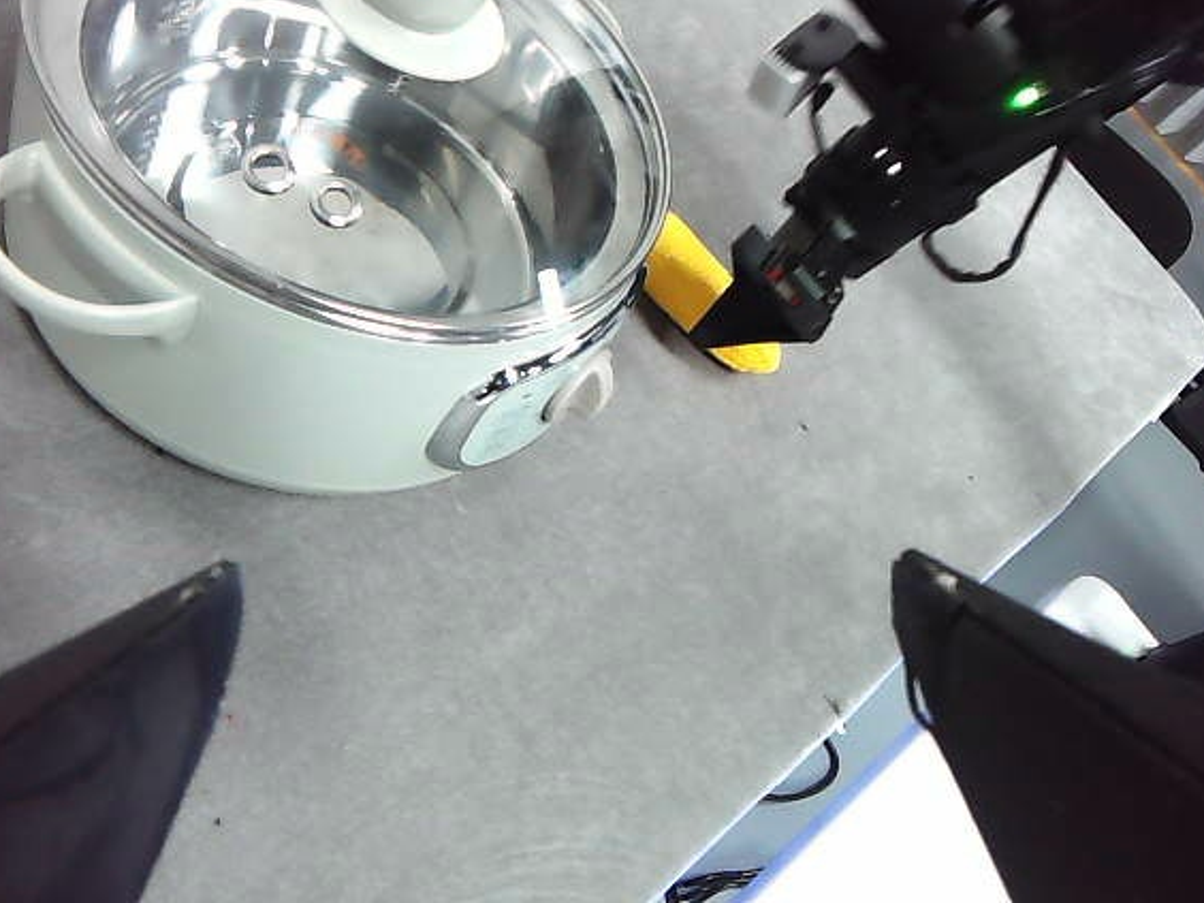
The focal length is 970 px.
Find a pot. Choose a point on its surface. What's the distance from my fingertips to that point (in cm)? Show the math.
Where the fingertips would meet: pixel (568, 587), depth: about 13.3 cm
Pot: pixel (278, 381), depth: about 32.3 cm
Forward = object depth - fingertip depth = 32.3 - 13.3 = 19.0 cm
Right of the fingertips: about -9.7 cm
Down from the fingertips: about -3.1 cm
Total distance = sqrt(forward^2 + right^2 + down^2) = sqrt(19.0^2 + (-9.7)^2 + (-3.1)^2) = 21.6 cm
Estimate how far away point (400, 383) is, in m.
0.327
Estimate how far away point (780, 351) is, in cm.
59.8
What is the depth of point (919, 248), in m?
0.724
